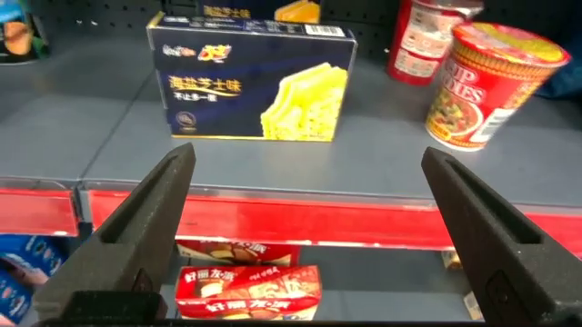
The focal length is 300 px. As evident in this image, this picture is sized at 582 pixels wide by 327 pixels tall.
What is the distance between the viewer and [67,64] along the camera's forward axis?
1.213ft

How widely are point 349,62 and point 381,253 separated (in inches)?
21.93

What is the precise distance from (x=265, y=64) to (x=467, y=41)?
17.7 cm

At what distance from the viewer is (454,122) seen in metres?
0.297

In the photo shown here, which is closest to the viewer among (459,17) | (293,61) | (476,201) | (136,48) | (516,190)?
(476,201)

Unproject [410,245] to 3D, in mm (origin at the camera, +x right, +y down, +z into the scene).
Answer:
(109, 74, 264)

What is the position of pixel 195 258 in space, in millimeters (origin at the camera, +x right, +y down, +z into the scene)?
(-195, 200, 618)

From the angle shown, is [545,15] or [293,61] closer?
[293,61]

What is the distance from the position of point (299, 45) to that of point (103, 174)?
0.624 feet

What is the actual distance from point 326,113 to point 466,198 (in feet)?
0.633

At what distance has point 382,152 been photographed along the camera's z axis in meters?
0.299

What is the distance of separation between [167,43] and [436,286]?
2.300 ft

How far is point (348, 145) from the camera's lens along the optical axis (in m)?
0.300

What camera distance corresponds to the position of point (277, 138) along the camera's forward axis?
0.291 m

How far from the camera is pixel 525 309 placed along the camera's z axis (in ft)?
0.225

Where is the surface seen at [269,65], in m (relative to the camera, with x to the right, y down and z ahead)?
(-0.016, -0.078, 0.238)

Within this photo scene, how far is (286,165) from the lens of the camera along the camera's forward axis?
0.884ft

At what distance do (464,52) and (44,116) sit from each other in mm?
403

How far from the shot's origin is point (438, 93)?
312 millimetres

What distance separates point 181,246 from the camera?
606 millimetres

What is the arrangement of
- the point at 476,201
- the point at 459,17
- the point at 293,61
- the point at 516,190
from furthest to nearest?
the point at 459,17 > the point at 516,190 > the point at 293,61 > the point at 476,201

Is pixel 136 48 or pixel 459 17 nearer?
pixel 459 17

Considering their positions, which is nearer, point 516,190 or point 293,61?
point 293,61
